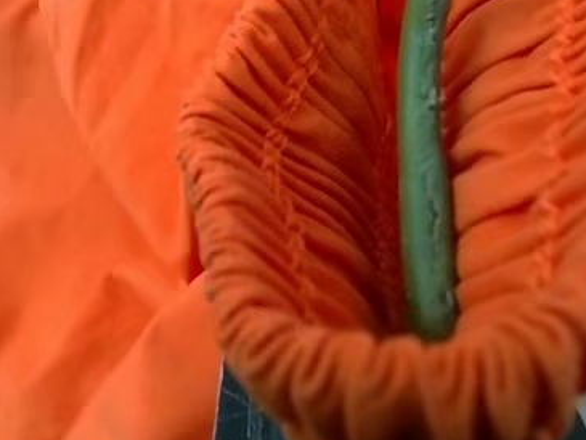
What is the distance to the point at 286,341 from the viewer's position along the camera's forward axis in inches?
3.40

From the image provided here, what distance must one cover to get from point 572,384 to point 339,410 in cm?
3.0

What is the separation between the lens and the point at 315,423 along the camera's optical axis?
0.08 meters

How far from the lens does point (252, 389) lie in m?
0.09

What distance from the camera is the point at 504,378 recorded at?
0.260 feet

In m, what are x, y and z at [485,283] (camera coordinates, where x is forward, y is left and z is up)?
(0.094, -0.029, -0.009)

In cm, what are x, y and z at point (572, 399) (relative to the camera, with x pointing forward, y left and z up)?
(8.1, -3.5, -2.3)

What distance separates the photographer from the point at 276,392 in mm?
84

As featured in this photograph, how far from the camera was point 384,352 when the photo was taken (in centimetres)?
8.3

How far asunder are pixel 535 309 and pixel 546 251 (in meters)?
0.01

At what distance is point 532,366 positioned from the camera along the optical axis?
8.1cm

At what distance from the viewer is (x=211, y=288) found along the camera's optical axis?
0.305ft

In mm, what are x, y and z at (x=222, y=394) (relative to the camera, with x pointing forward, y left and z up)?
(88, 10, -24)

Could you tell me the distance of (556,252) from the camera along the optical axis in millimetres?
90
